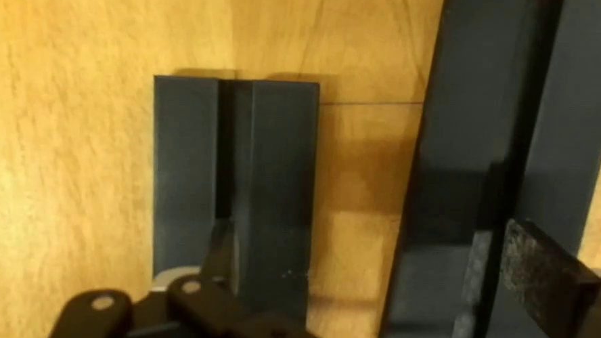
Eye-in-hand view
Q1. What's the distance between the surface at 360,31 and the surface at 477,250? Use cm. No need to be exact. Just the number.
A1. 10

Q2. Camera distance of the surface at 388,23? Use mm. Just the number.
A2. 195

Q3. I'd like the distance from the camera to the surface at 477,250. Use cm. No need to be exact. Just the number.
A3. 20

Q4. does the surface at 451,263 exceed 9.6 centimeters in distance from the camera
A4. yep

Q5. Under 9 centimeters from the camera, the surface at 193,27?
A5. nope

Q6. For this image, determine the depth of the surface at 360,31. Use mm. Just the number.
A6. 197

